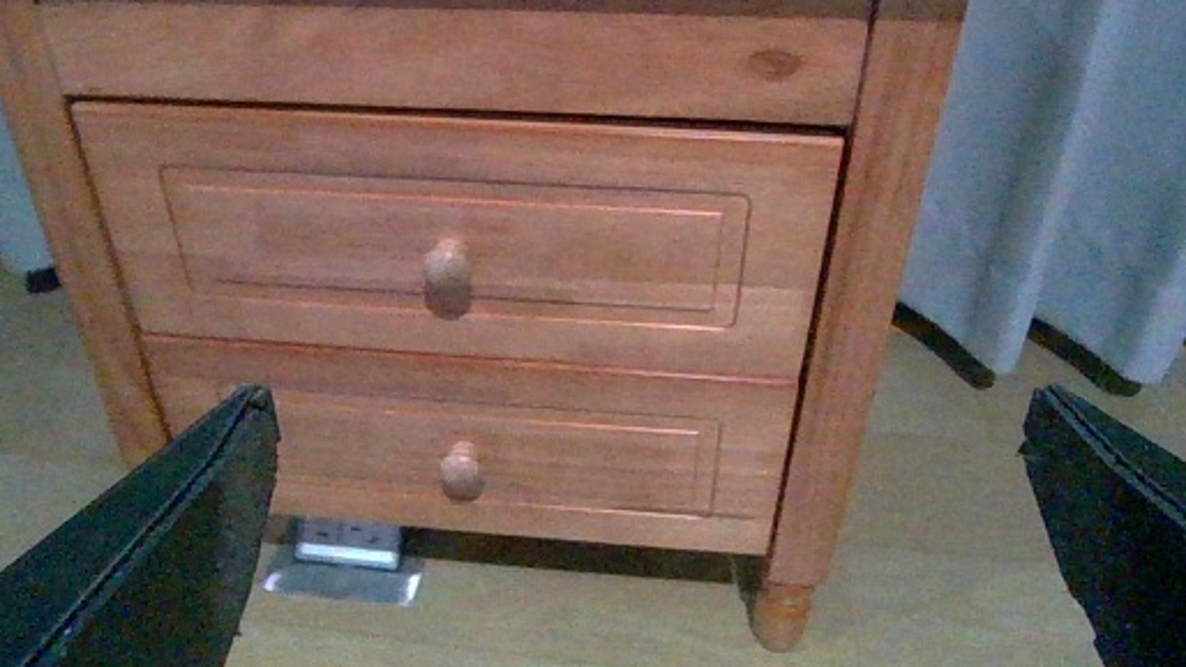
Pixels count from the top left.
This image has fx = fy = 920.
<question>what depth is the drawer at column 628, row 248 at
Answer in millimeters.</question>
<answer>It's 455 mm away.</answer>
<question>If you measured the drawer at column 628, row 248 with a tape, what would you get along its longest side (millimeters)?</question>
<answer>Around 370 mm long.</answer>
